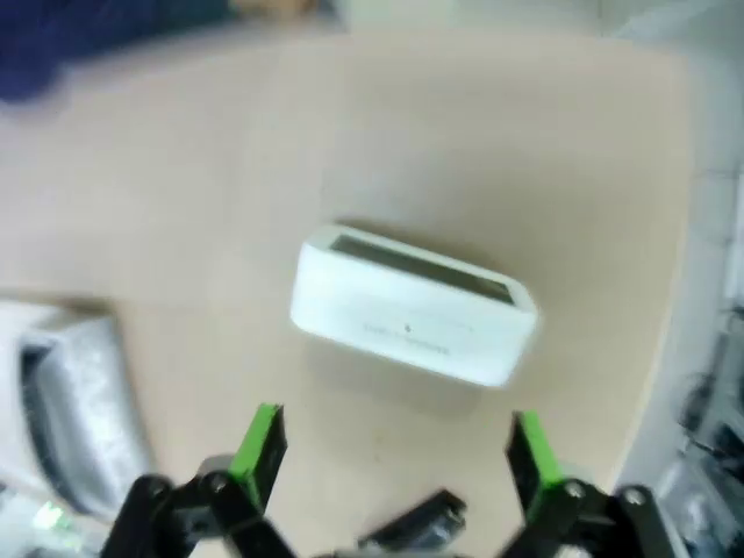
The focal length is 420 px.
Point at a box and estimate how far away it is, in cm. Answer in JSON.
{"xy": [413, 305], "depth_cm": 21.5}
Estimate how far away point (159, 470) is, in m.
0.379
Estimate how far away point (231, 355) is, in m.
0.320
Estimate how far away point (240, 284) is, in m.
0.300
